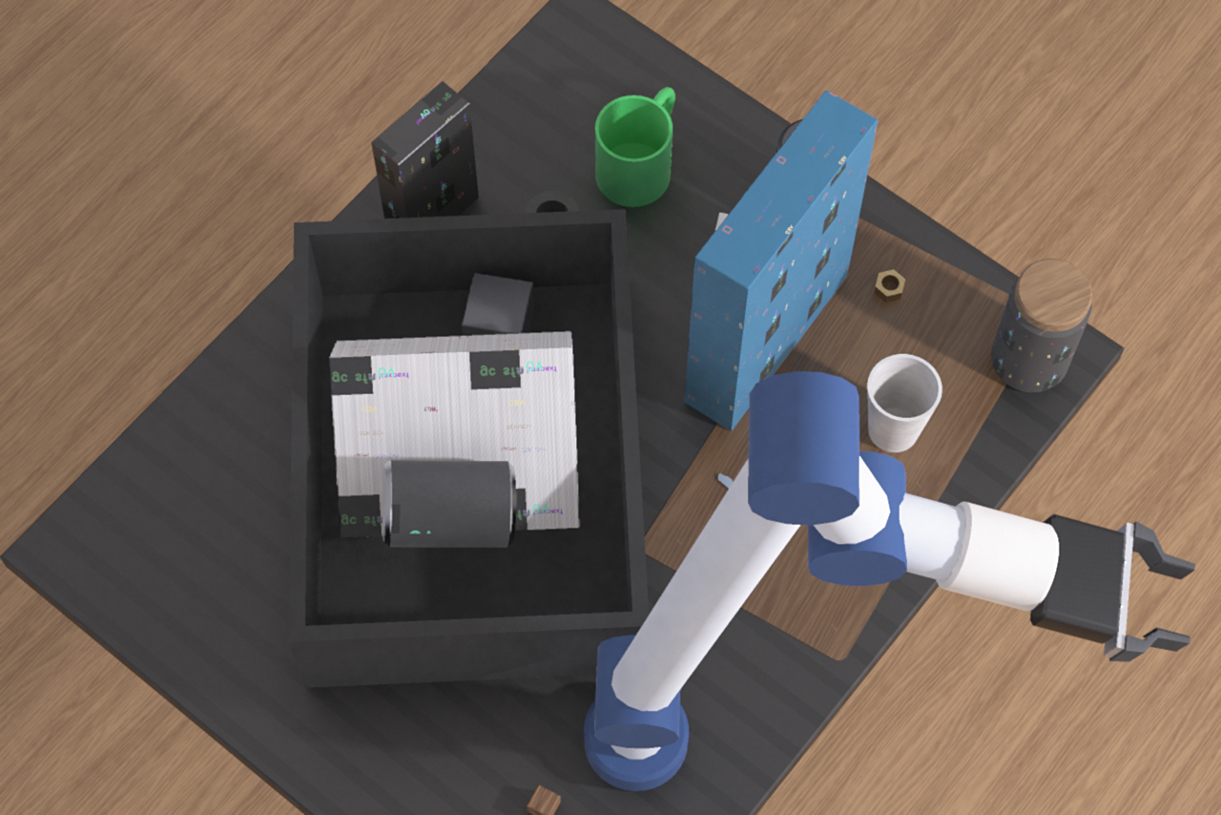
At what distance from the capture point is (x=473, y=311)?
2125 mm

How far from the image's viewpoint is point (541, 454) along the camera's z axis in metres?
2.02

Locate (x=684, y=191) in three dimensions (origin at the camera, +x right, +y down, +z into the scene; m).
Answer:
(0.072, -0.209, 2.248)

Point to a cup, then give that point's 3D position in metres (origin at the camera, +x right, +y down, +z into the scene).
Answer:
[900,401], at (0.267, -0.006, 2.132)

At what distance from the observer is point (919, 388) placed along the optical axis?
6.893ft

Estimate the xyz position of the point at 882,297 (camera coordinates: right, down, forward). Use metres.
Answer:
(0.257, -0.104, 2.192)

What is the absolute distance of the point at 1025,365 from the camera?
2104 mm

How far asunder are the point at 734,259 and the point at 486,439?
28.3 cm

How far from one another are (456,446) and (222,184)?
1.32 metres

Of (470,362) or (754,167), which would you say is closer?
(470,362)

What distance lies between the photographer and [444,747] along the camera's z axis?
2010 millimetres

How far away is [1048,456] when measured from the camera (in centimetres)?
304.9

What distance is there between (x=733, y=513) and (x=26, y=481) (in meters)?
1.74

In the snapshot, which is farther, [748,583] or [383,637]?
[383,637]

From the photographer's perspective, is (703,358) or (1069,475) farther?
(1069,475)

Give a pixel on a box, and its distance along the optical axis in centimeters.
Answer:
(776, 259), 191.5 centimeters

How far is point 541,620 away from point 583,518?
0.609 ft

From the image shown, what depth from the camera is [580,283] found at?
2.20 metres

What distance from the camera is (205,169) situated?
3.23m
